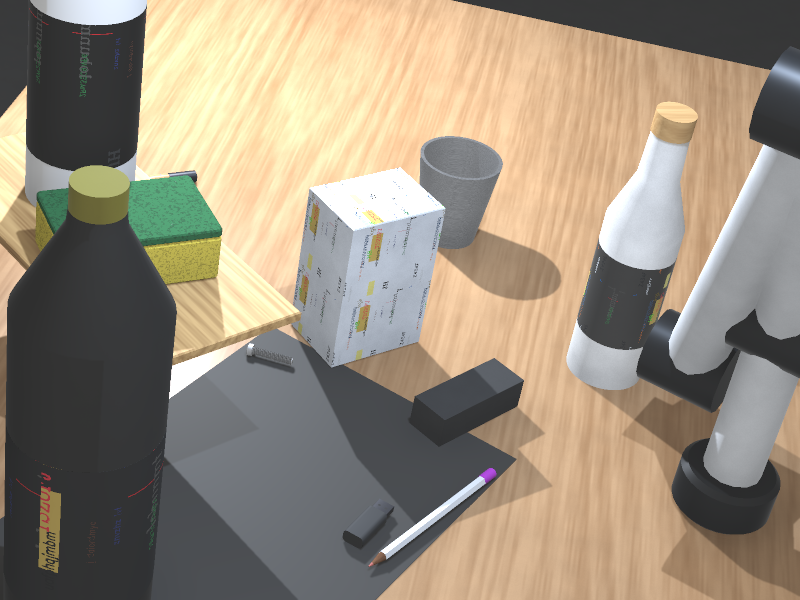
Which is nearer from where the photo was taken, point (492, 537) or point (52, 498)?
point (52, 498)

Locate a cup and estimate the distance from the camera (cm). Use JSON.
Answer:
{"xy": [459, 191], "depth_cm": 132.1}

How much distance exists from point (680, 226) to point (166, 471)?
1.349 ft

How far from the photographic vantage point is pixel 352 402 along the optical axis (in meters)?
1.177

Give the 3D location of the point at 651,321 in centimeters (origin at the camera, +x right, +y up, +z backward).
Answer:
(19.1, -1.6, -120.9)

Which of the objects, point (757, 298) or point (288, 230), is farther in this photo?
point (288, 230)

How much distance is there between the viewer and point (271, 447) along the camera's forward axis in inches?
44.21

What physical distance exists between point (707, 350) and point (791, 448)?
18.0cm

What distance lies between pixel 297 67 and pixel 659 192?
54.9cm

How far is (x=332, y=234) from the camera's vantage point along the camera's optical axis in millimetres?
1159

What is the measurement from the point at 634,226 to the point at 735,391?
151 millimetres

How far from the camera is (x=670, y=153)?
3.715 feet

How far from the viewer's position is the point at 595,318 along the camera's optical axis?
3.970ft

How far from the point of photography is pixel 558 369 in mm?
1250

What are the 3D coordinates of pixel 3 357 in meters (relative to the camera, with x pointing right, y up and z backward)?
(-0.288, -0.042, -1.158)

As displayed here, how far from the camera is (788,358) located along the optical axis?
1034 mm

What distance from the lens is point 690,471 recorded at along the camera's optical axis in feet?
3.674

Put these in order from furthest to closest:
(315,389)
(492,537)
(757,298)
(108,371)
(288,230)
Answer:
(288,230)
(315,389)
(492,537)
(757,298)
(108,371)
